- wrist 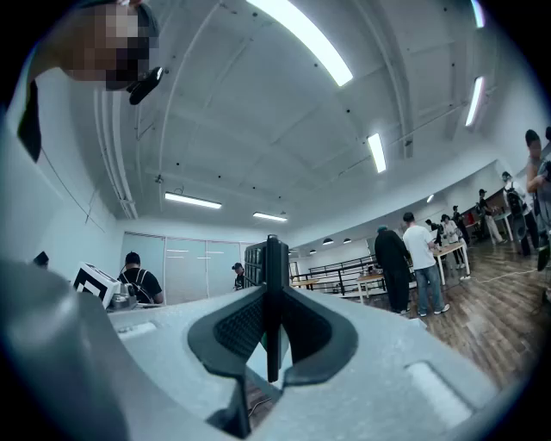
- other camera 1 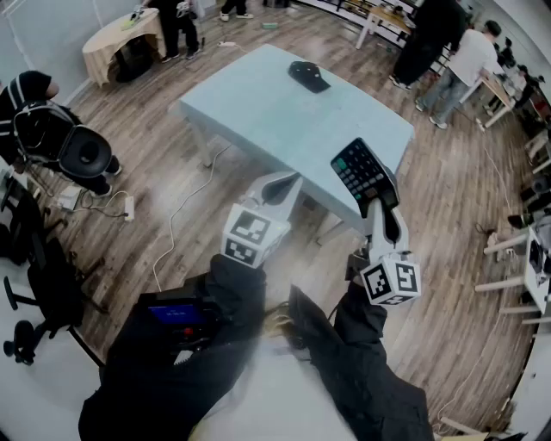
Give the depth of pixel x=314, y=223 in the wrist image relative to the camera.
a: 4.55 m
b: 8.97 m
a
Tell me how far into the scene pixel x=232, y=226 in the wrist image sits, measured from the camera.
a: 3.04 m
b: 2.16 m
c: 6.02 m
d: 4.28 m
d
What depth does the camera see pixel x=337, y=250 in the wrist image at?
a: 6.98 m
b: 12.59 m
a
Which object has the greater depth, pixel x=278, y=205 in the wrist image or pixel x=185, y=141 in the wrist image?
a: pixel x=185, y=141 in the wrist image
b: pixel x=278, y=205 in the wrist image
b
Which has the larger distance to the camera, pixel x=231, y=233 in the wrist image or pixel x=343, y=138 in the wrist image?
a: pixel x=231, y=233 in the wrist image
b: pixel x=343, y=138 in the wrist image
a
